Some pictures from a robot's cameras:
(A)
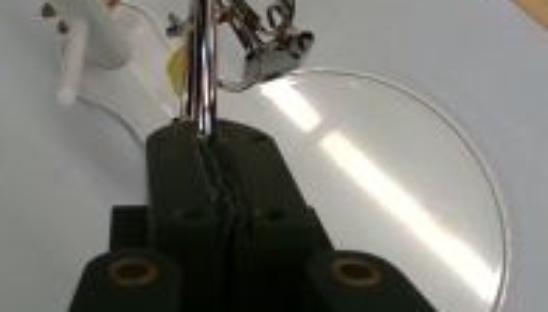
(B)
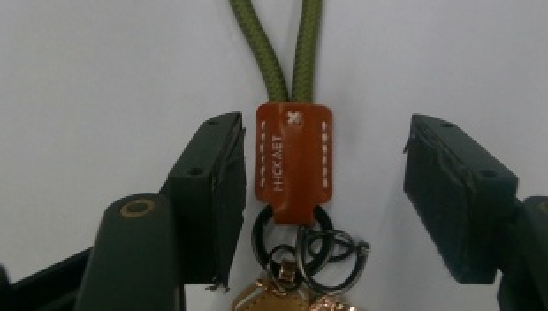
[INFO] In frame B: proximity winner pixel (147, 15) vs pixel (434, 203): pixel (434, 203)
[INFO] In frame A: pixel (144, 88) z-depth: 12 inches
